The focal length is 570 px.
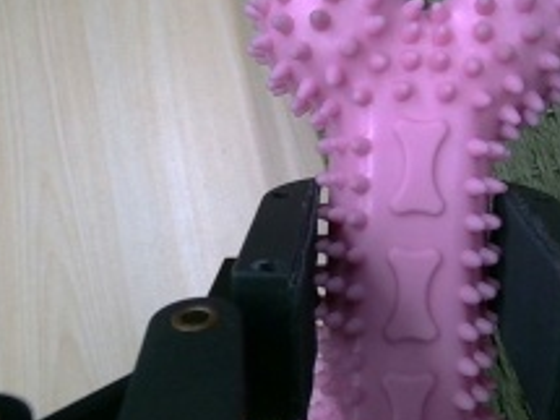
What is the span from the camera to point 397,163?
0.078m

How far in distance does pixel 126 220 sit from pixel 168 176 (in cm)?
3.1

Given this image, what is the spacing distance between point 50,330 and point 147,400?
27.3 cm

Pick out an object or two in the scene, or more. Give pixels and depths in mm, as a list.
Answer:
- bone toy (418,194): 77 mm

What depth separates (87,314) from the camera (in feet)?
0.994

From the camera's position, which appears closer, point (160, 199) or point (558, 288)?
point (558, 288)

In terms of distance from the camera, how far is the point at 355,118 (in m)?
0.080

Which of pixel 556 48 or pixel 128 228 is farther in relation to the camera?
pixel 128 228

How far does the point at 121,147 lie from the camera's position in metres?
0.318

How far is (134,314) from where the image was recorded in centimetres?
29.6

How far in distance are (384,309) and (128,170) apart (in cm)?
25.5

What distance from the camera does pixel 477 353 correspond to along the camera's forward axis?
0.078 metres

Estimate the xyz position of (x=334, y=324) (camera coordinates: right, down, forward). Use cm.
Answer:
(0.8, 1.7, 8.3)

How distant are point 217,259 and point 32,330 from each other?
0.338ft

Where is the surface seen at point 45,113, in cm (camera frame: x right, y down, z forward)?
(-13.1, -5.5, 33.5)

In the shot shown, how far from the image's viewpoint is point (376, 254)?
0.259ft

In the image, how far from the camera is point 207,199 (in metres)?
0.299

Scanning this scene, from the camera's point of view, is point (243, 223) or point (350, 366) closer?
point (350, 366)
